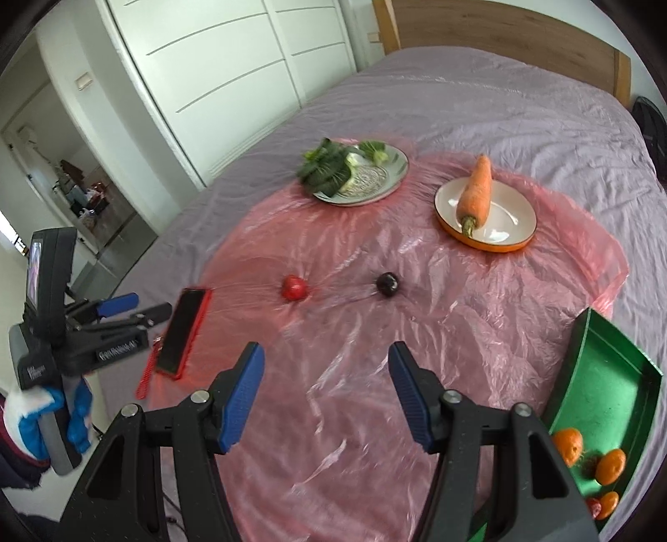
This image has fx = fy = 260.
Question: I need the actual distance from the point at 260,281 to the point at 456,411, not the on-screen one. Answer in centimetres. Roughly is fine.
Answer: Best guess: 33 centimetres.

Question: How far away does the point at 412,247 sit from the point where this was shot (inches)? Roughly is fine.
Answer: About 13 inches from the camera.

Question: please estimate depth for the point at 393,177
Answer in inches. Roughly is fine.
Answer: 17 inches or so.

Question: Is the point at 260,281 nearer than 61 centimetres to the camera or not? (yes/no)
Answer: Yes.

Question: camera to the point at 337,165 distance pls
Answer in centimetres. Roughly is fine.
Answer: The depth is 40 centimetres.

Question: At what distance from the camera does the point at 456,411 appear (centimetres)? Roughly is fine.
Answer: 7 centimetres from the camera.

